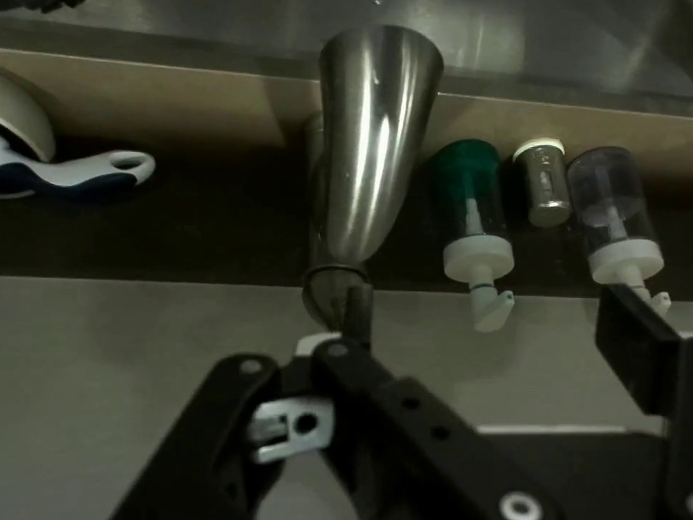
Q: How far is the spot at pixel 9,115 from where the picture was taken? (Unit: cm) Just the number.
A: 40.7
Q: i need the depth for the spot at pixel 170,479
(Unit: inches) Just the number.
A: 3.4
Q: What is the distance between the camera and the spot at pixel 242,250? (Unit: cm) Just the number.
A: 50.7
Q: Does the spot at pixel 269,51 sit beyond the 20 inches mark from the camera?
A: no
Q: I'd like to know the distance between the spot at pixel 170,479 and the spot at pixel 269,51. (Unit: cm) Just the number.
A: 40.0
